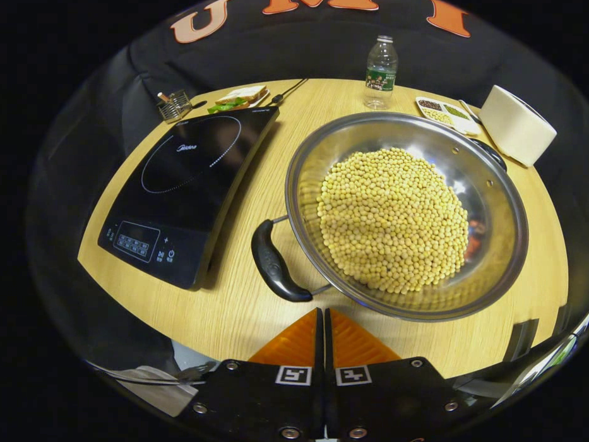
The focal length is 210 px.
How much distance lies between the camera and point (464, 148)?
0.179 meters

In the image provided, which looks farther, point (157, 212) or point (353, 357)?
point (157, 212)

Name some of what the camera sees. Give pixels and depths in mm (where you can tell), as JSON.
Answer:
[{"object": "small glass holder", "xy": [172, 107]}, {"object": "black induction cooktop", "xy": [187, 182], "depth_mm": 238}, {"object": "sandwich plate", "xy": [239, 97], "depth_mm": 375}, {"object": "water bottle", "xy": [380, 72]}, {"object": "wide steel pot", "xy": [487, 201], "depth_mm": 166}, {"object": "wooden table", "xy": [237, 295], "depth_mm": 209}]

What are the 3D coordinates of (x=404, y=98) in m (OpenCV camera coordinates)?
(0.281, -0.382, 0.389)

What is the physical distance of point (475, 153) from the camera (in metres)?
0.168

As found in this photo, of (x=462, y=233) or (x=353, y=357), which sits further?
(x=462, y=233)

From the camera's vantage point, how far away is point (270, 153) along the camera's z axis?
0.316 meters

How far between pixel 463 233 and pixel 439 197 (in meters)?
0.060

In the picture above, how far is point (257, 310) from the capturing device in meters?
0.198

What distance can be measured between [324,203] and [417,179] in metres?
0.131

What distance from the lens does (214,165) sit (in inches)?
9.70

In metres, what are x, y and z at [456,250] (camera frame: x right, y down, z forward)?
(0.179, 0.037, 0.171)

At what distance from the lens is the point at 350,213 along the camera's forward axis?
21.3cm

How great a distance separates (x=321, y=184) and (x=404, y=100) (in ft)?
1.384

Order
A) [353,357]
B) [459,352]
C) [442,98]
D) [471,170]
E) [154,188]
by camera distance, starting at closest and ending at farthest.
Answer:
[353,357], [459,352], [471,170], [154,188], [442,98]

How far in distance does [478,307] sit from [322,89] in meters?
0.606

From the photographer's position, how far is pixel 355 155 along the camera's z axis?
242mm

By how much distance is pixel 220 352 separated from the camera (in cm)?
17.5
